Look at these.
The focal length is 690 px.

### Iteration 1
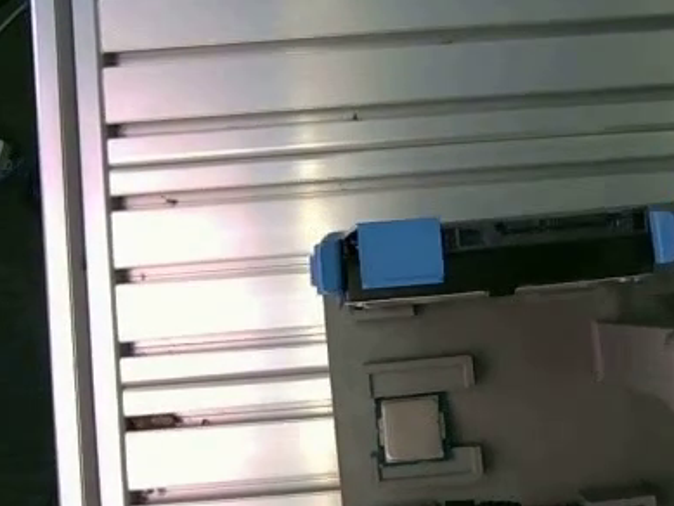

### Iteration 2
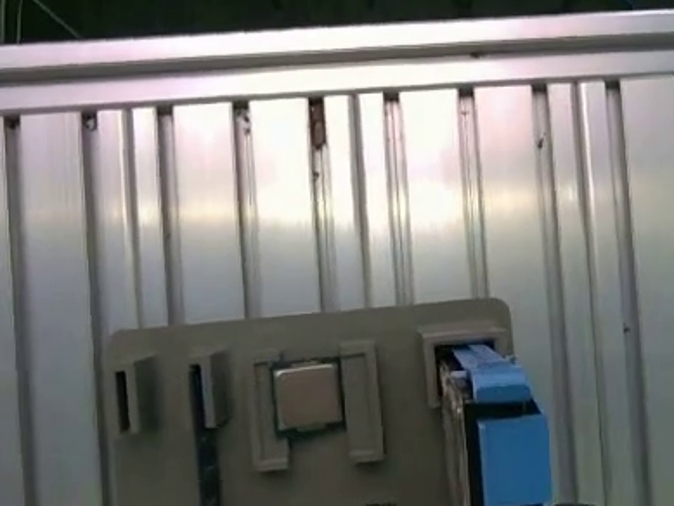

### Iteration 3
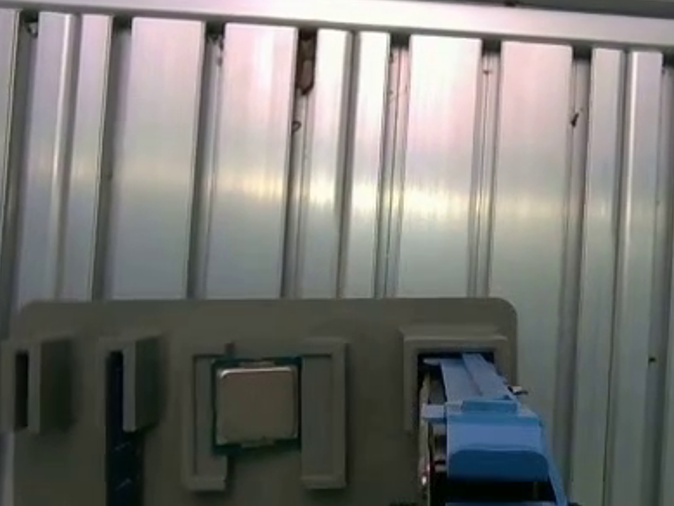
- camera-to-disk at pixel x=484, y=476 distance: 12 cm
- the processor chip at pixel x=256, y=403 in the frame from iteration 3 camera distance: 28 cm

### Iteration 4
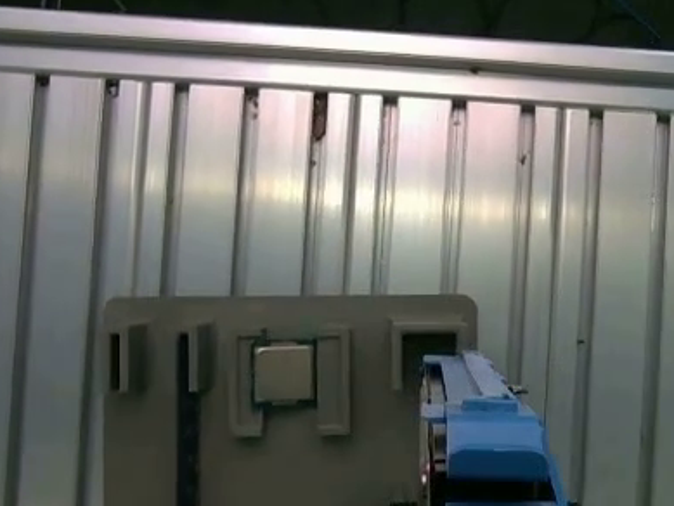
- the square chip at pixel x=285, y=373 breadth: 3 cm
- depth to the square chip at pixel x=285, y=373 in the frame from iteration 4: 37 cm
